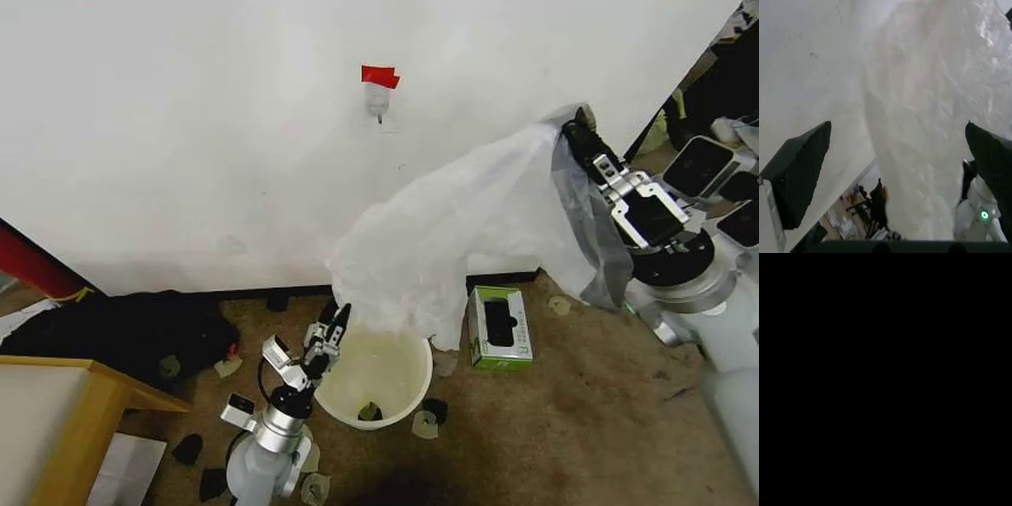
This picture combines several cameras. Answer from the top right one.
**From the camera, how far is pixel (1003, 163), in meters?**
About 0.092 meters.

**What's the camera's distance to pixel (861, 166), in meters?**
About 0.699 meters.

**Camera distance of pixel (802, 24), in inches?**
About 12.2 inches.

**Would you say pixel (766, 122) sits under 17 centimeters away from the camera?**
No.

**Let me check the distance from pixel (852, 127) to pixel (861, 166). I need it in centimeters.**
About 19.4 centimeters.

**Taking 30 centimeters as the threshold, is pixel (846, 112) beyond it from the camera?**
Yes.

